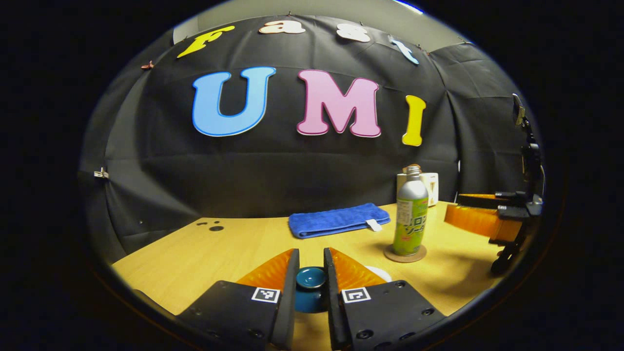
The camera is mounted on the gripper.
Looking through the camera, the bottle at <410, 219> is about 22.8 cm away.
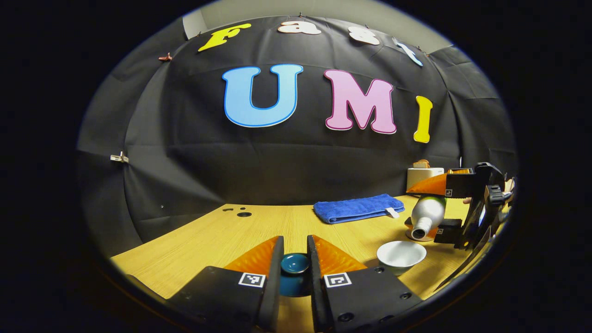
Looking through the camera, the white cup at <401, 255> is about 14.0 cm away.
